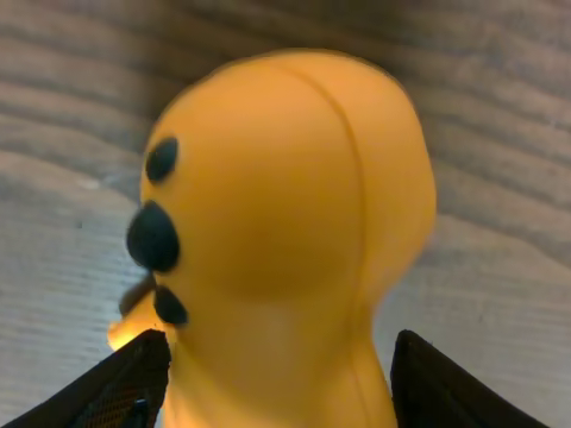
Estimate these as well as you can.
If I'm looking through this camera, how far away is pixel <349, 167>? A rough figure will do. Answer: about 8 cm
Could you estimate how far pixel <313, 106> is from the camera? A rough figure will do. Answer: about 8 cm
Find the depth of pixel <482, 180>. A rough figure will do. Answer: about 14 cm
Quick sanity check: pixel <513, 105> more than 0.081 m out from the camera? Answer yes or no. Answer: yes
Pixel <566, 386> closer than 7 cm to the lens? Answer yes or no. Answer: no
